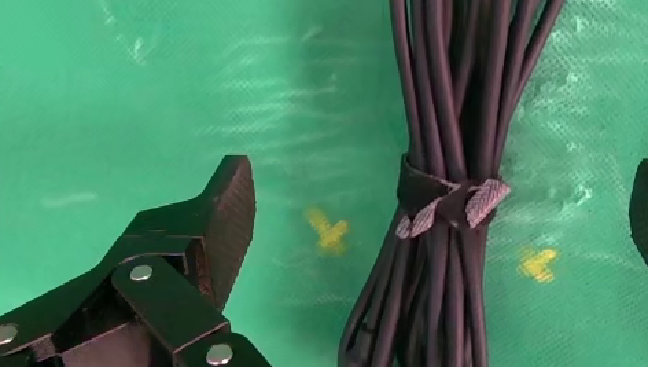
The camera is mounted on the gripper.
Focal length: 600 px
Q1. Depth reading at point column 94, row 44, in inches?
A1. 7.3 inches or so.

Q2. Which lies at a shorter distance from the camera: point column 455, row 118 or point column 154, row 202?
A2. point column 455, row 118

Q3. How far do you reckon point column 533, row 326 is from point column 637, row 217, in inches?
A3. Best guess: 2.1 inches.

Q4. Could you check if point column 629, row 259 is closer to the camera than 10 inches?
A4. Yes.

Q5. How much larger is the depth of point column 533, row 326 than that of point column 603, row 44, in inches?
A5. It's 1.2 inches farther away.

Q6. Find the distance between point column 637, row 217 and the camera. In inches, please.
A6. Somewhere near 5.7 inches.

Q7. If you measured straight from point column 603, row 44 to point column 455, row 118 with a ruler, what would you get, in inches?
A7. 1.9 inches

